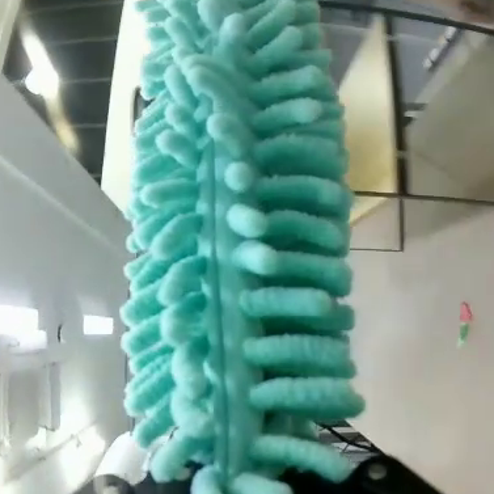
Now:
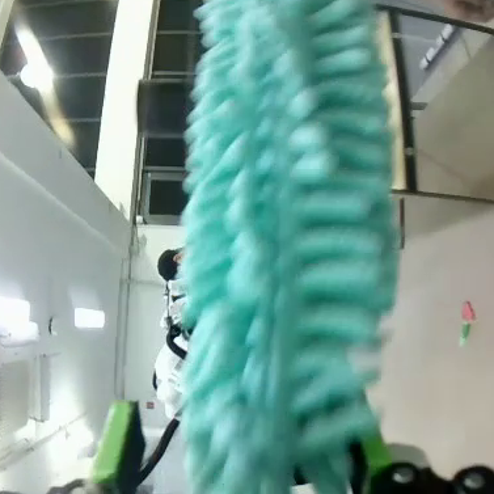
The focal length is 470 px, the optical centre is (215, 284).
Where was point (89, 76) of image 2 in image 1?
[95, 81]
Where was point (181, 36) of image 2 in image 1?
hidden
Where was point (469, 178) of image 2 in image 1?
[466, 179]
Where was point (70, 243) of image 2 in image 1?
[77, 250]
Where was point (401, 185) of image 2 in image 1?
[393, 189]
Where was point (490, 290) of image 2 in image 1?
[488, 291]
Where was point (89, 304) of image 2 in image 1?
[98, 311]
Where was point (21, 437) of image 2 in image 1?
[32, 446]
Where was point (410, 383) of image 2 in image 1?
[413, 385]
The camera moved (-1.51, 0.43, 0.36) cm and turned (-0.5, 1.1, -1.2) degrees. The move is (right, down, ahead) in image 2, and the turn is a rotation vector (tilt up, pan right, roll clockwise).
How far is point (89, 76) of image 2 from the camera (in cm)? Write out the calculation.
In image 1: (95, 81)
Lens distortion: too large to triangulate
Depth ~ 553.7 cm
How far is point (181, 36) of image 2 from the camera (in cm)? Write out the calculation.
In image 1: hidden, so can't triangulate
Depth ~ 523.9 cm
